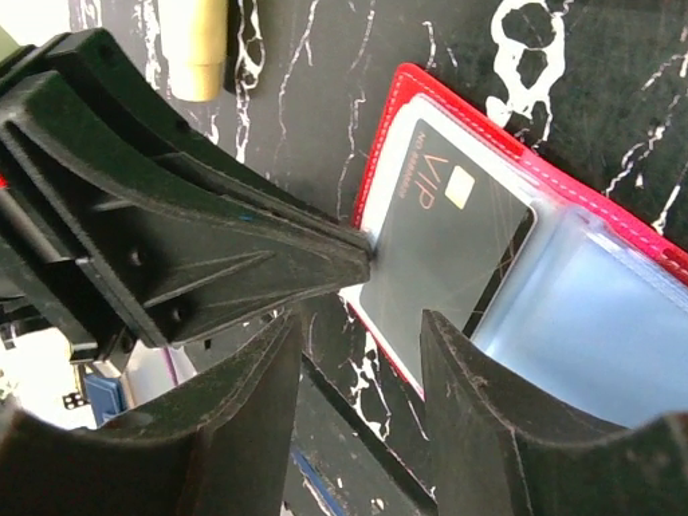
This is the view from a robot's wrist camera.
Along the camera's viewing axis, point (56, 255) is 16cm out.
Point (117, 105) sits 17cm from the camera.
The Euclidean distance from point (56, 255) to point (661, 298) measures 17cm.
